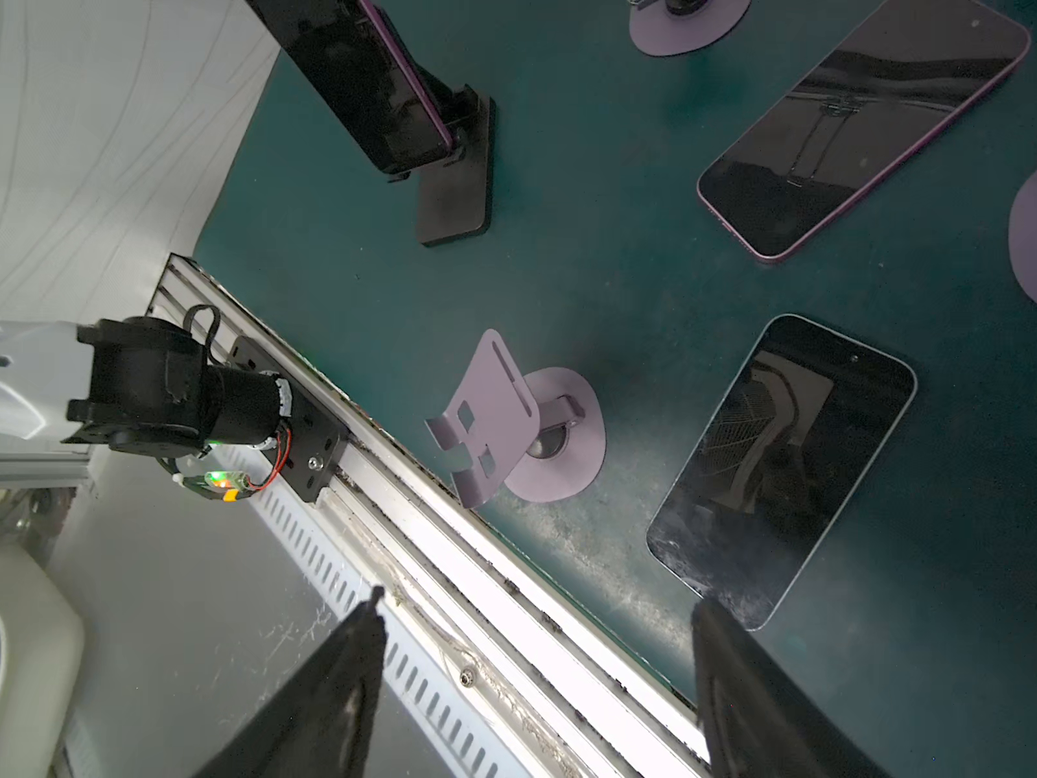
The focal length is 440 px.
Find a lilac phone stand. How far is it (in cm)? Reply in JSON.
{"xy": [526, 425], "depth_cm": 20.4}
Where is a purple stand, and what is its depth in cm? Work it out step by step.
Location: (665, 34)
Endpoints: (629, 28), (732, 28)
Apparent span = 732 - 629 = 103 px
True span ≈ 7.1 cm
Distance from the camera = focal length * true span / apparent span = 440 * 7.1 / 103 = 30.3 cm
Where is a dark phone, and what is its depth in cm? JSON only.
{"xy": [341, 41], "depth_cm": 26.5}
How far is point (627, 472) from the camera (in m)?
0.27
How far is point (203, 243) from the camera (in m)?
0.55
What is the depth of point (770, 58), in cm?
27.1
